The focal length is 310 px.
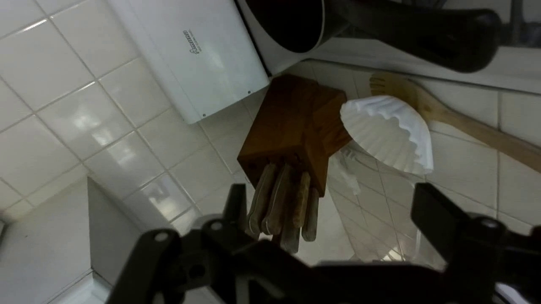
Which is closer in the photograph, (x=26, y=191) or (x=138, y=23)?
(x=138, y=23)

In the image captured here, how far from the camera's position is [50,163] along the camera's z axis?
0.572 meters

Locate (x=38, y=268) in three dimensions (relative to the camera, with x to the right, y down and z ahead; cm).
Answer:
(-31.3, 15.4, 41.4)

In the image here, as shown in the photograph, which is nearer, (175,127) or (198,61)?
(198,61)

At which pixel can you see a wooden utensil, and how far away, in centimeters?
(460, 122), 36.3 centimeters

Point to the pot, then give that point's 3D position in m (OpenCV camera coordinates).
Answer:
(295,25), at (0.029, -0.168, 0.407)

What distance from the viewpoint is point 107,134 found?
60.3 cm

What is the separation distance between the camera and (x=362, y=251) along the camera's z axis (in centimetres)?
100.3

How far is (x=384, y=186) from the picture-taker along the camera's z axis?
24.71 inches

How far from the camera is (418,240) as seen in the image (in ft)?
2.106

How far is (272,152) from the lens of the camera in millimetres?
486

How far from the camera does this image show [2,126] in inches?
20.46

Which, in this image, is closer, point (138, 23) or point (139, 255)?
point (139, 255)

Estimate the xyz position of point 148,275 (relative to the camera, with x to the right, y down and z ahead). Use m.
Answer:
(-0.036, 0.035, 0.089)

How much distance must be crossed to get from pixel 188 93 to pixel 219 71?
68 mm

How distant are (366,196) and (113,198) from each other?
558 mm

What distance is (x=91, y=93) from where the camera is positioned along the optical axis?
566 mm

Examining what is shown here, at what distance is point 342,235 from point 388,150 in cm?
64.2

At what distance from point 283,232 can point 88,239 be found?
0.266m
